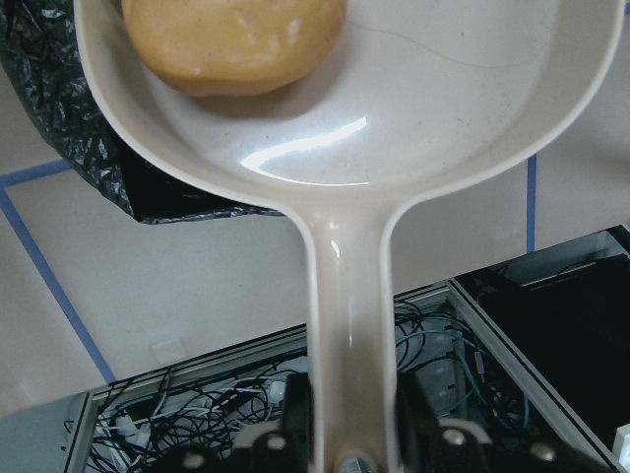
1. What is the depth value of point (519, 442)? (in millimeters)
Approximately 108 millimeters.
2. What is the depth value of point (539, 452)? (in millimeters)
Approximately 103 millimeters.
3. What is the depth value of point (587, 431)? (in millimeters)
Approximately 548 millimeters.
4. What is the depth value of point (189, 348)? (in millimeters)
Approximately 490 millimeters.
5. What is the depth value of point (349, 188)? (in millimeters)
Approximately 217 millimeters.
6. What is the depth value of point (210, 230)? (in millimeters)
Approximately 438 millimeters.
